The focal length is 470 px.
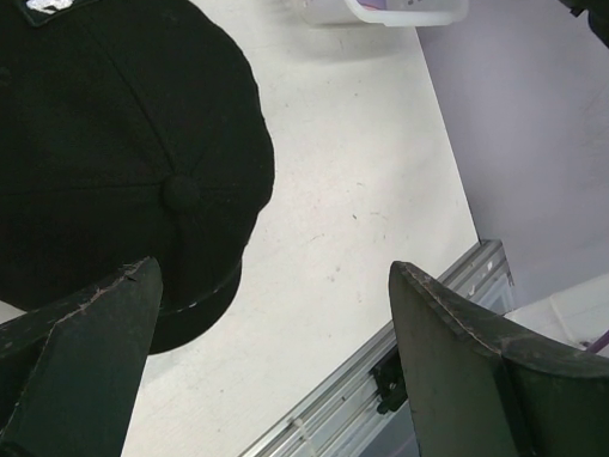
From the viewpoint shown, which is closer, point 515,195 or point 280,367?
point 280,367

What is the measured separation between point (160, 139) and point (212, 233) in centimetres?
5.0

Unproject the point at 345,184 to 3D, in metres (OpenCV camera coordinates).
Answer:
(0.052, -0.056, 0.605)

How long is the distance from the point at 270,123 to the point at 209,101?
1.084 feet

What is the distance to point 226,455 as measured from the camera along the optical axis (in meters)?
0.466

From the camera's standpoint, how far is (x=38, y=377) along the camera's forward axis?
7.8cm

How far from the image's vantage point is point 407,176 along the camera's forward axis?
695 mm

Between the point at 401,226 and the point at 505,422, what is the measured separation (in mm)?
618

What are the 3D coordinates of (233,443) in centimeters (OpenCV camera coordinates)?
(-7.1, 21.6, 47.3)

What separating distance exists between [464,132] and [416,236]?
0.235 metres

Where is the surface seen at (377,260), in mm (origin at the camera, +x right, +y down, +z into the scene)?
(98, 42, 637)

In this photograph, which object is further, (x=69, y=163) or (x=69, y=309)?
(x=69, y=163)

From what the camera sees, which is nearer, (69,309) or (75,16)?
(69,309)

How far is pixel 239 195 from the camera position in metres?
0.221

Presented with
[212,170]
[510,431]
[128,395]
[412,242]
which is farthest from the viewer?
[412,242]

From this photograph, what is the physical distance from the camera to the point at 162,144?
189 mm

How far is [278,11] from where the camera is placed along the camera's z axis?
0.550 metres

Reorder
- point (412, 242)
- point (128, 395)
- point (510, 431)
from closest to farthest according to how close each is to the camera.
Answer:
point (510, 431) < point (128, 395) < point (412, 242)

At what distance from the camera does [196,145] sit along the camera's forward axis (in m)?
0.200

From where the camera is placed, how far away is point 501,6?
2.266 ft

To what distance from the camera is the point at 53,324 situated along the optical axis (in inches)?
3.50

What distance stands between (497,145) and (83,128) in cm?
73.6
